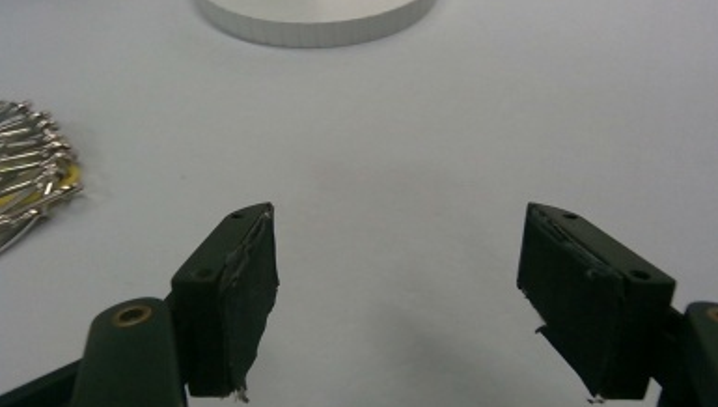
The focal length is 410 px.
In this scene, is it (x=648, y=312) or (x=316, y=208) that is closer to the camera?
(x=648, y=312)

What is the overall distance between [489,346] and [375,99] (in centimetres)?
13.1

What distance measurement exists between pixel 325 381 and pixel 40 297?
0.350 feet

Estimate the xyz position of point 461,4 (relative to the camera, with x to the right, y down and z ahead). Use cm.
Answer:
(6.8, -13.2, 26.8)

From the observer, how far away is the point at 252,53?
0.23 metres

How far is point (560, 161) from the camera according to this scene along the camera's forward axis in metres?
0.18

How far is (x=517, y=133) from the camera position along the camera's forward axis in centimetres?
19.4

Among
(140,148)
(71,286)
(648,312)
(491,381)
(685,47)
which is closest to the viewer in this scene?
(648,312)

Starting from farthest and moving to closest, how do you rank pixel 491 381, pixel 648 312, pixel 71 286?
pixel 71 286
pixel 491 381
pixel 648 312

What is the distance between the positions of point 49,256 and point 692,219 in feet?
0.84

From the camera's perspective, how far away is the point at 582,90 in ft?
0.70

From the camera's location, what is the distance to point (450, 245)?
156 millimetres

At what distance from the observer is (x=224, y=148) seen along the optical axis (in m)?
0.19

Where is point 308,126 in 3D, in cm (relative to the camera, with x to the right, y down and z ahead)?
(-2.4, -3.7, 19.7)

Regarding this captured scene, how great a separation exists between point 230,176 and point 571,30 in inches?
8.74

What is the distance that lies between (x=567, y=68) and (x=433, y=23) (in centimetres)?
8.4

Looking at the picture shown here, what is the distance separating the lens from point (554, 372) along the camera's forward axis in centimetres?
12.8

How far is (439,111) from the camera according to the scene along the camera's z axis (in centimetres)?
20.3

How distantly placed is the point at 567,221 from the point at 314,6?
209mm

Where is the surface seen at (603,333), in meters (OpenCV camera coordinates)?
(0.042, 0.022, 0.068)

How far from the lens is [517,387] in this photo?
125mm

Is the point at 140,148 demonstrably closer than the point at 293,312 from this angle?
No

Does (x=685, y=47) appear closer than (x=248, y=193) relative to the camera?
No
